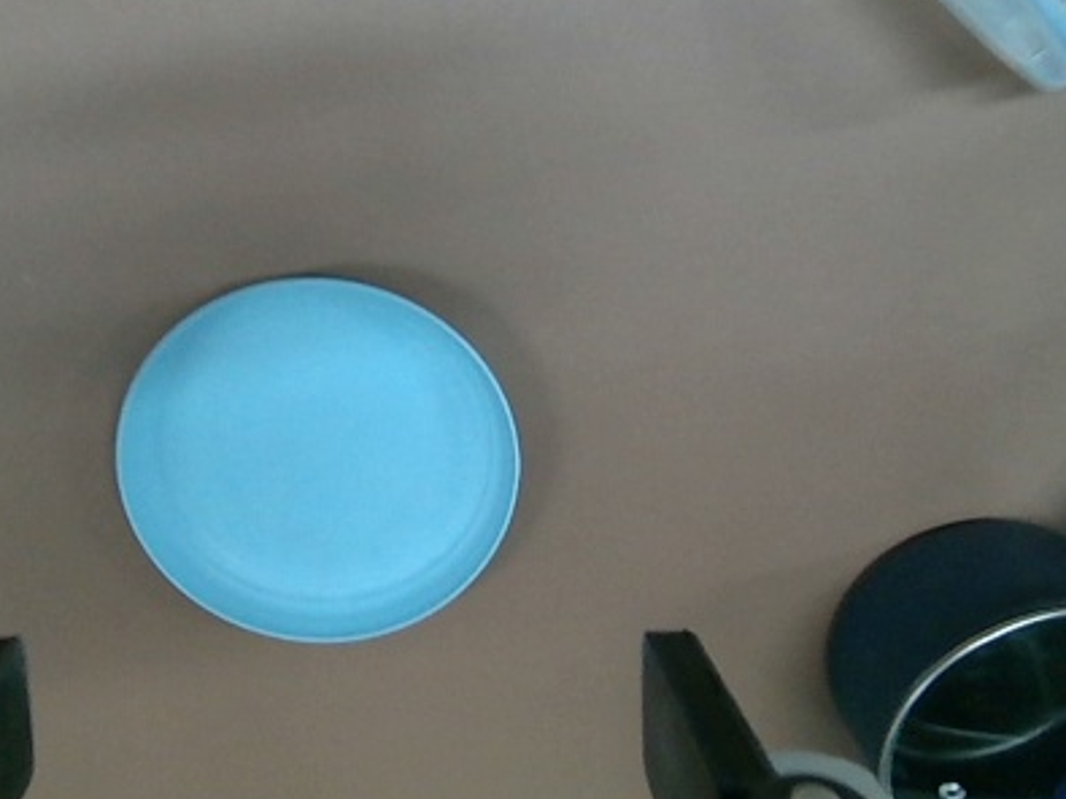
To reach the light blue plate at (314, 441) from the image centre, should the gripper move towards or away from the image's left edge? towards
Which way should the camera turn, right or left, for the light blue plate at (314, 441) to leave the frame before whatever is at the centre of the current view does? right
